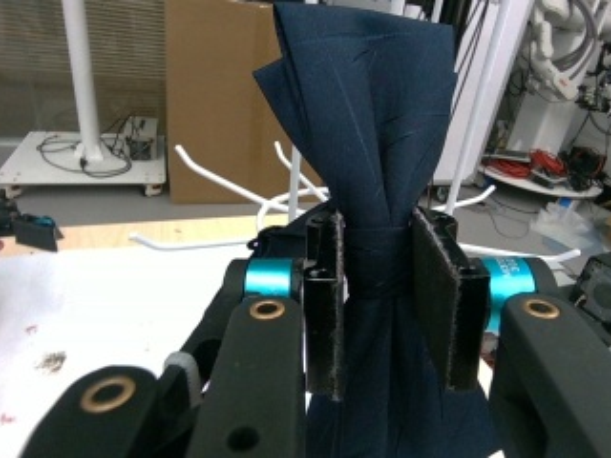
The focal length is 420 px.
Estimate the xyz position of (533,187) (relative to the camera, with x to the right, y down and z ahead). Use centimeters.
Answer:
(140.8, -25.3, 245.8)

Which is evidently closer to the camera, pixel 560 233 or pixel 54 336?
pixel 54 336

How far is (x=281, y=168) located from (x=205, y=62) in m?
0.61

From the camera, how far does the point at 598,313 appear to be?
127.7 centimetres

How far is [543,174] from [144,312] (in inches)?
107.48

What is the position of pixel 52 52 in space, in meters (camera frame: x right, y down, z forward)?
(-1.310, -0.920, 2.239)

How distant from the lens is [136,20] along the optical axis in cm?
218.8

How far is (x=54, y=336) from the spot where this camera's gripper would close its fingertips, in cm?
39.0

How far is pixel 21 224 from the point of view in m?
0.37

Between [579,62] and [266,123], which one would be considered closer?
[266,123]

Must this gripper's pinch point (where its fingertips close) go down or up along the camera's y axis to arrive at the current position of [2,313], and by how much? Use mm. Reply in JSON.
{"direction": "down", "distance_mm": 75}

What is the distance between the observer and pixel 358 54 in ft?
0.31

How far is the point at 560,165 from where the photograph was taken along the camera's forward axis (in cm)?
249.7

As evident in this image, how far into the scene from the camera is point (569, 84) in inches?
89.54

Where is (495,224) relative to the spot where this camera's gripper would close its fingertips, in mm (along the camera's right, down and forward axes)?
(1073, -34, 2193)

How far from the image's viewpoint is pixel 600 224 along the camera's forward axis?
2.42 meters

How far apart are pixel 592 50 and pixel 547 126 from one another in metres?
0.50

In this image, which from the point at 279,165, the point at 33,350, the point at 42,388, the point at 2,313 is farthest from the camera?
the point at 279,165

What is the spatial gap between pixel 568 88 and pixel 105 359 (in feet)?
8.88

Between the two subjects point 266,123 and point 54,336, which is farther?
point 266,123

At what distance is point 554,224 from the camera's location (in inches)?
91.71

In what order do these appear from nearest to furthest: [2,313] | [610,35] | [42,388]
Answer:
1. [42,388]
2. [2,313]
3. [610,35]

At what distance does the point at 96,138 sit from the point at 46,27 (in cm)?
61.7

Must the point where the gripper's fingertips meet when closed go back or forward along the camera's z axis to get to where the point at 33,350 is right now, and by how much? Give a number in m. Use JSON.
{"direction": "forward", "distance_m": 0.272}

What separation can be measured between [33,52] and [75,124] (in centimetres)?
39.6

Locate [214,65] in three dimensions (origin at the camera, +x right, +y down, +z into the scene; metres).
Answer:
(-0.380, -0.692, 1.783)

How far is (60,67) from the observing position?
89.69 inches
